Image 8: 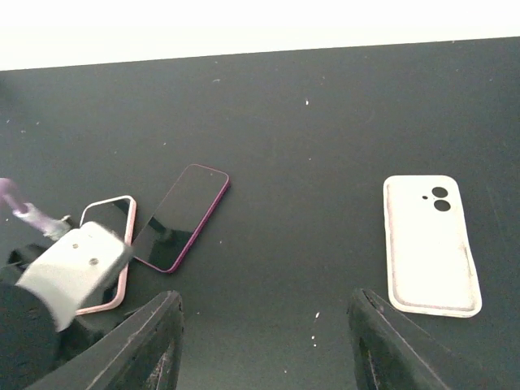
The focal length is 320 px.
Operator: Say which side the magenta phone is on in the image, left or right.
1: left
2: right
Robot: 1
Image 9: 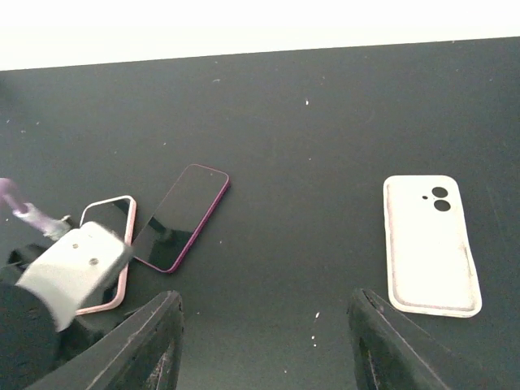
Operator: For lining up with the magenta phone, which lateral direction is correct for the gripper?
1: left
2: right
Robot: 1
